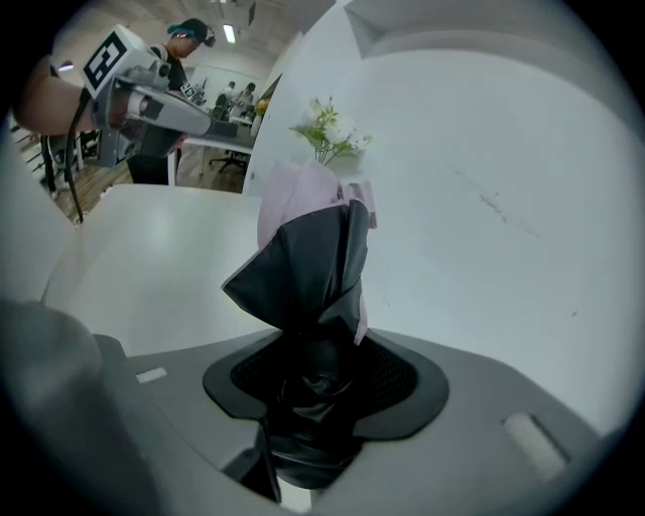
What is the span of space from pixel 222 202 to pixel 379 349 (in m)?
0.429

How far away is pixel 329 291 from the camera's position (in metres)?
0.094

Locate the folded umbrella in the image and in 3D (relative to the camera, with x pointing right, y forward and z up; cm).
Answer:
(309,251), at (-0.9, 9.4, 0.2)

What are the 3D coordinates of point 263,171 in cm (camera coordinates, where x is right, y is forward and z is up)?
(-23.3, 51.9, 32.1)

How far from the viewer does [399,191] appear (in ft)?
0.811

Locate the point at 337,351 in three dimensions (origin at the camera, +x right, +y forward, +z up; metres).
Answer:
(0.008, 0.088, -0.062)

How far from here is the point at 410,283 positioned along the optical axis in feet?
0.747

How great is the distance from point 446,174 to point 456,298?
18.3 centimetres

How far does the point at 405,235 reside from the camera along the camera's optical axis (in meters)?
0.239

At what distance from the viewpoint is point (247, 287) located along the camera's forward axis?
0.085 m

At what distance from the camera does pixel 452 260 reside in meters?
0.177

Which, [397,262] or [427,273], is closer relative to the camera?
[427,273]

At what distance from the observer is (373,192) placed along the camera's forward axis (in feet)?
0.969

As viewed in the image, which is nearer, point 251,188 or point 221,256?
point 221,256

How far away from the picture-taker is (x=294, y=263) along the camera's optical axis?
0.092 m

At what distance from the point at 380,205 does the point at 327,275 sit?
244mm

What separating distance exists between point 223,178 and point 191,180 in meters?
0.435

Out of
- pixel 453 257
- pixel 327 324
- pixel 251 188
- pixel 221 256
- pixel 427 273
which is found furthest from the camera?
pixel 251 188
